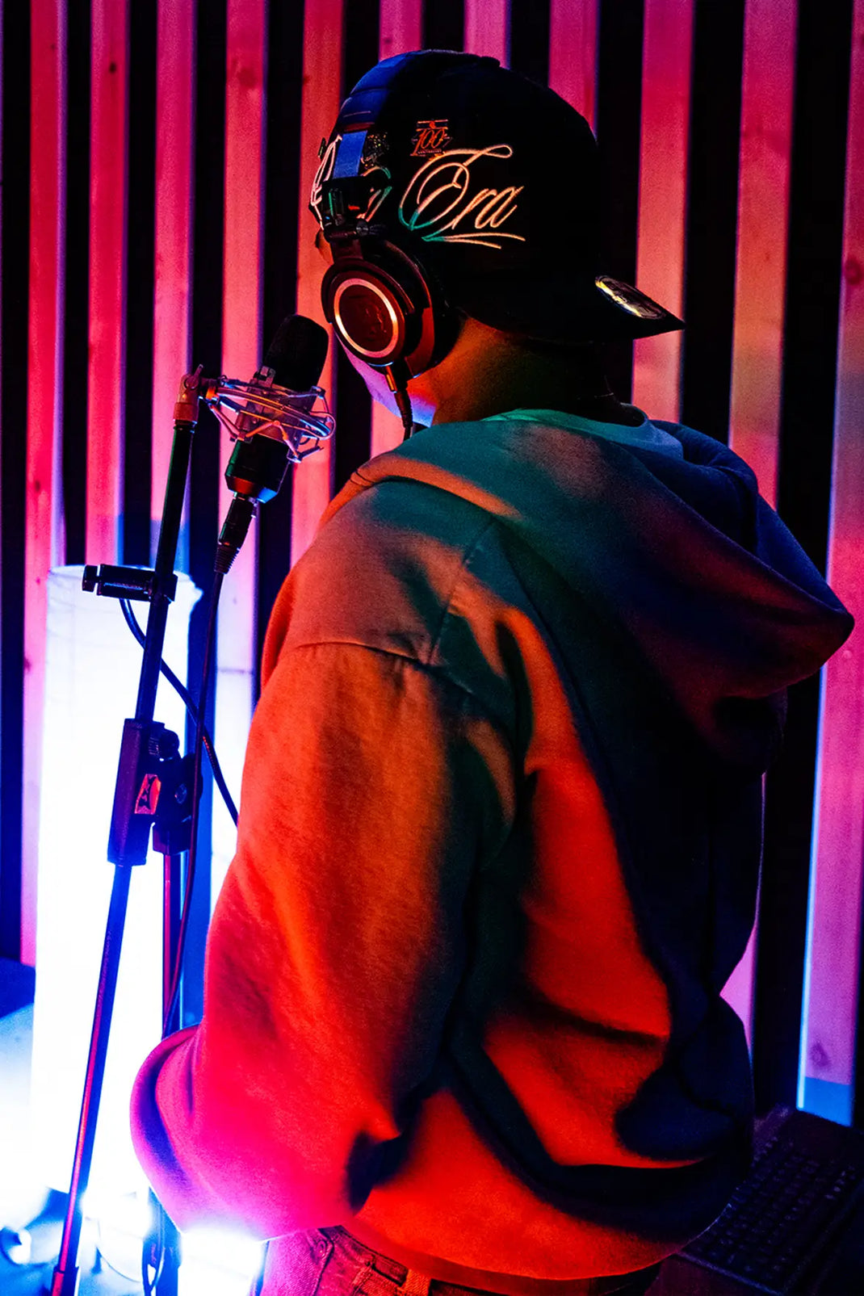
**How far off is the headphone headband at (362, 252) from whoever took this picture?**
Close to 1.108 metres.

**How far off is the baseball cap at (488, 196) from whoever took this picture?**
Close to 1.057 metres.

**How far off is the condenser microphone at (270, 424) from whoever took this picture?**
Close to 1.344 metres.

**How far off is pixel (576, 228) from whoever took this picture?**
Close to 1.089 metres.

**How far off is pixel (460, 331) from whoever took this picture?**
Close to 1.072 metres.

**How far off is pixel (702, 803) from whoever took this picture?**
Close to 1.045 metres.

